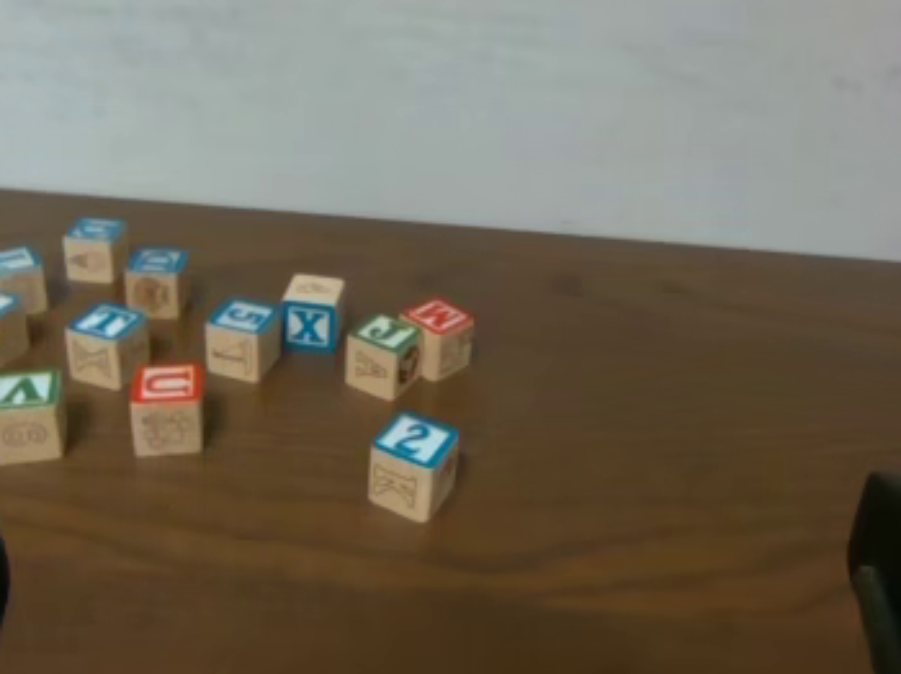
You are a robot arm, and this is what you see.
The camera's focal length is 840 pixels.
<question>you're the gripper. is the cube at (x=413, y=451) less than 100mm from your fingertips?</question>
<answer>no</answer>
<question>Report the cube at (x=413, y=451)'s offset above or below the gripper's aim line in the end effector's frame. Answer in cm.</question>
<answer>down by 14.9cm</answer>
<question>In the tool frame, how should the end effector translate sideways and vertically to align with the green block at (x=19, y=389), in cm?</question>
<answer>left by 17.4cm and down by 13.5cm</answer>
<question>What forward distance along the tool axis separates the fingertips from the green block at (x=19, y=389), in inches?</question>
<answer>about 9.4in</answer>
